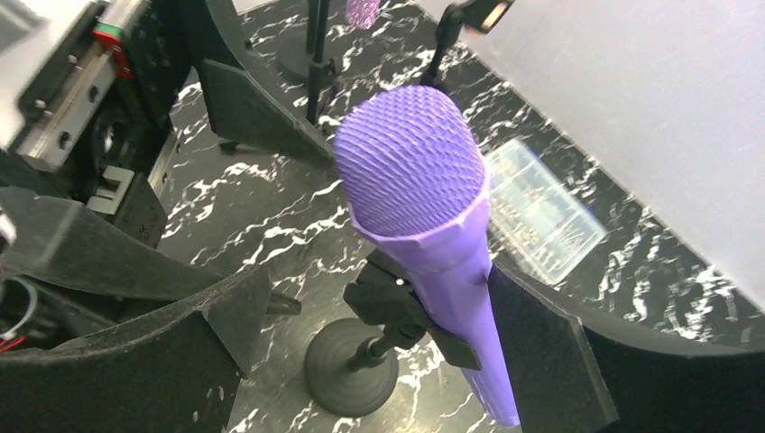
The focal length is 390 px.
the depth move for the plain purple microphone located at 407,155 to reach the black stand located at 346,346, relative to the camera, is farther
Considering only the image's vertical axis, the way the black stand located at 346,346 lies from the plain purple microphone located at 407,155 is down.
Looking at the gripper, you'd find the black stand located at 346,346 off to the left in this shot.
